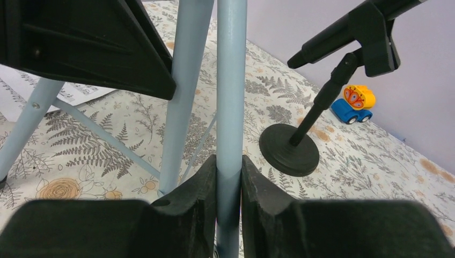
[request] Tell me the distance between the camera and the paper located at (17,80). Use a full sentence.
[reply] Looking through the camera, the paper located at (17,80) is about 35.4 cm away.
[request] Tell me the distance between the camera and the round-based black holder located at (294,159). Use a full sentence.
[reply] Looking through the camera, the round-based black holder located at (294,159) is about 38.0 cm away.
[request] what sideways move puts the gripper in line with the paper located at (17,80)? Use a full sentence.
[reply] The lateral shift required before the jaws line up with the paper located at (17,80) is 32.6 cm left.
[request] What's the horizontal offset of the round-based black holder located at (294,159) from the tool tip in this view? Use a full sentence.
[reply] In the left-right direction, the round-based black holder located at (294,159) is displaced from the claw by 10.7 cm right.
